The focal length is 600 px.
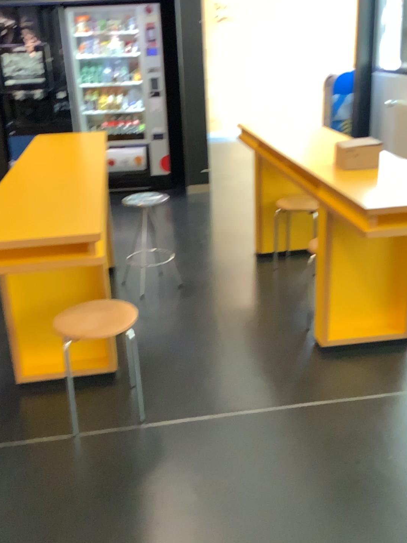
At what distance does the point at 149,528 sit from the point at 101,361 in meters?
1.00

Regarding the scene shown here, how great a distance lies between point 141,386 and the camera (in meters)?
2.82

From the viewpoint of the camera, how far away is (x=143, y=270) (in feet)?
13.6

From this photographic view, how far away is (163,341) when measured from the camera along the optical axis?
3.22 m

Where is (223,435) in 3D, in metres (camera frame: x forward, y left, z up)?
(2.47, -0.08, -0.67)

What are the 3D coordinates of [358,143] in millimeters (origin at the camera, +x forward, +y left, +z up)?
(2909, -762, 626)

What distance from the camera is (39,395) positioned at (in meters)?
2.79

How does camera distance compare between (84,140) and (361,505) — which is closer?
(361,505)

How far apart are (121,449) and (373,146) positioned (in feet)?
5.87

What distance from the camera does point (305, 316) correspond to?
3463 millimetres

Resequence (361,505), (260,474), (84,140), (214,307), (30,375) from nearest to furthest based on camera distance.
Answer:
(361,505) → (260,474) → (30,375) → (214,307) → (84,140)

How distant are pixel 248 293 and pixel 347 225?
1.04 metres

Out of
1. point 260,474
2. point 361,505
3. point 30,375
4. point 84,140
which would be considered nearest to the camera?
point 361,505

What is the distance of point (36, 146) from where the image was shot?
3.85m

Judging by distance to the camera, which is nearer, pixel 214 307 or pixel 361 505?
pixel 361 505

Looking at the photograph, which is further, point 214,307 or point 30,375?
point 214,307

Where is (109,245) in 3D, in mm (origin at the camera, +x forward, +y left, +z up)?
(4557, 713, 200)

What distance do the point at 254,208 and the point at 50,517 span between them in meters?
2.55

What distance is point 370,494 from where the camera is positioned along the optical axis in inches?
83.6

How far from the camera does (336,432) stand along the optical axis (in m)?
2.45

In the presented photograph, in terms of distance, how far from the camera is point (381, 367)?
9.53 feet

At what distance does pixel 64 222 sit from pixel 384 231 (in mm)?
1245

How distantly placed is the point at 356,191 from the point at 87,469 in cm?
157
